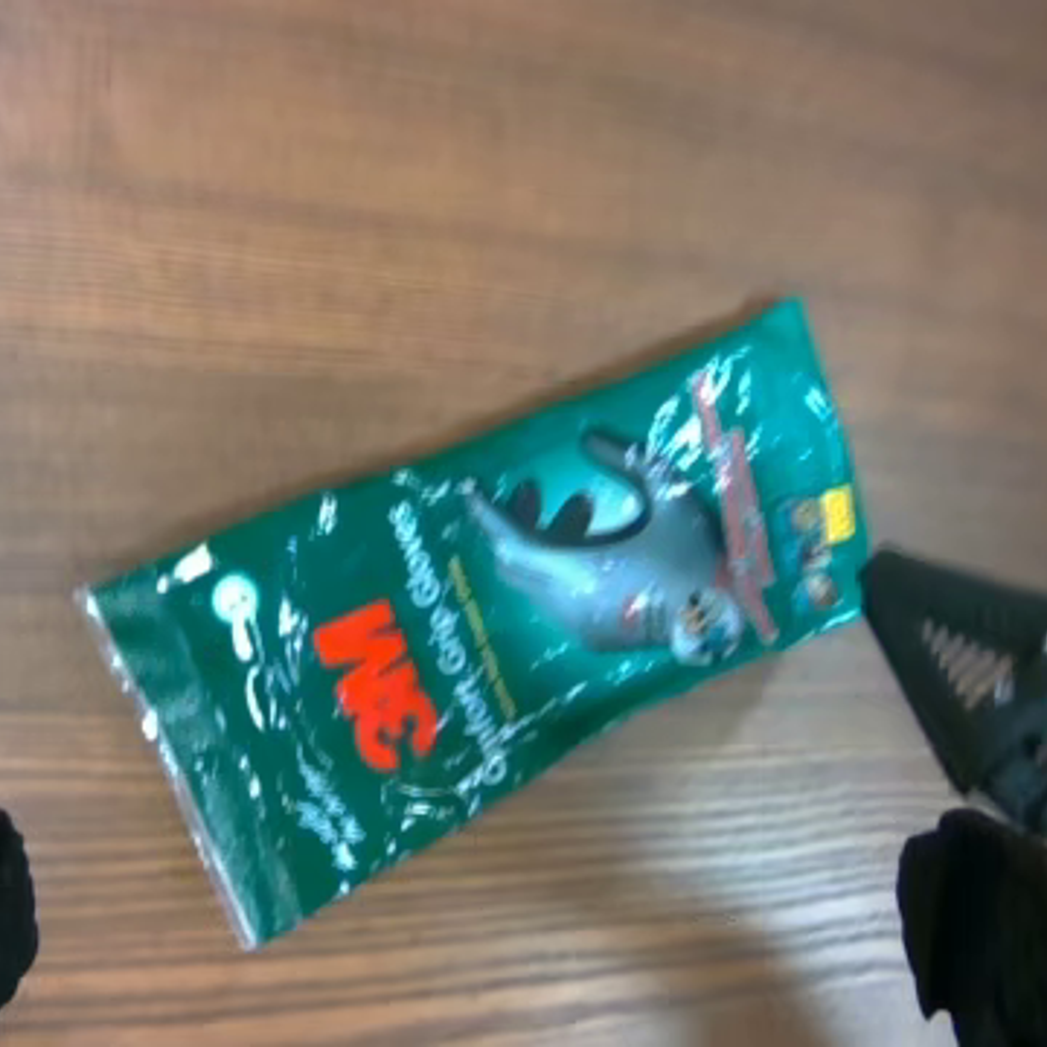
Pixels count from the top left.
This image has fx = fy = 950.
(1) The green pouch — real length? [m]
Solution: 0.288
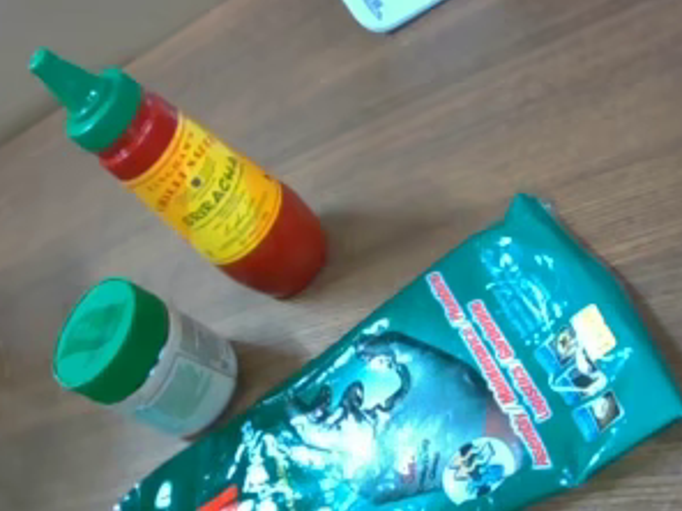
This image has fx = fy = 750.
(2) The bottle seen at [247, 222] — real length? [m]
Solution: 0.177
